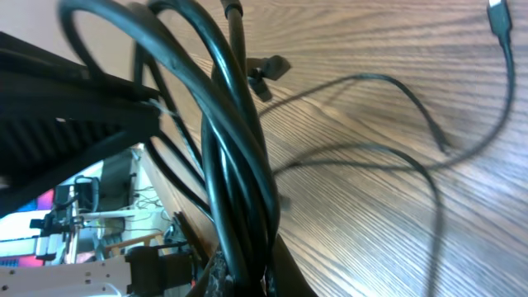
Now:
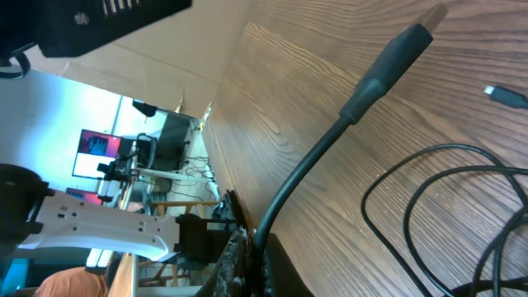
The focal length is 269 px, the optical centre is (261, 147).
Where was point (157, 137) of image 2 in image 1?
[99, 176]
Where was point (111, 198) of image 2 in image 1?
[54, 255]
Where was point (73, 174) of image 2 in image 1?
[2, 240]
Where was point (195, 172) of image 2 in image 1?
[147, 203]
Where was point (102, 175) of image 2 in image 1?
[38, 232]
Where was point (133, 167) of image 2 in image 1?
[74, 214]
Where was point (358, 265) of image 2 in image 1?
[297, 249]
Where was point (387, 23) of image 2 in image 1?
[280, 33]
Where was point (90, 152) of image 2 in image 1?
[17, 210]
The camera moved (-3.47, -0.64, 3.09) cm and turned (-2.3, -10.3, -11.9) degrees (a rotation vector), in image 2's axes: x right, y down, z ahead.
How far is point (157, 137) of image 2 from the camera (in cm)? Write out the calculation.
Same point in image 1: (99, 176)
Lens distortion: small
Corrected for the turn = (99, 176) rotated by (2.3, 10.3, 11.9) degrees = (158, 137)
Parallax in x = 158 - 157 = 1 px, too small to triangulate
Depth by eye: about 450.6 cm
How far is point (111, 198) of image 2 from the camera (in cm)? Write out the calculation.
Same point in image 1: (54, 255)
Lens distortion: small
Corrected for the turn = (54, 255) rotated by (2.3, 10.3, 11.9) degrees = (110, 197)
Parallax in x = 110 - 111 = -1 px, too small to triangulate
Depth by eye: about 267.3 cm
